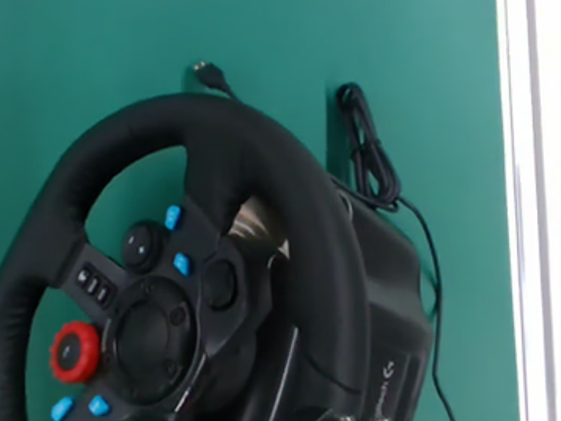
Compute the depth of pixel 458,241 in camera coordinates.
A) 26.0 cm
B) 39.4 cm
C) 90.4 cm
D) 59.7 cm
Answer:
D)
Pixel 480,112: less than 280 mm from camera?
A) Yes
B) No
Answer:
B)
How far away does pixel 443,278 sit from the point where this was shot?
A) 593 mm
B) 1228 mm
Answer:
A)
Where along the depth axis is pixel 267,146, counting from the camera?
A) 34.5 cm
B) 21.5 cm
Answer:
A)
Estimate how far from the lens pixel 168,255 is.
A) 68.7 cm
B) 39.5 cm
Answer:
B)
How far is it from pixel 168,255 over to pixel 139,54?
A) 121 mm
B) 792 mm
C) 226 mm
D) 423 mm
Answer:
C)
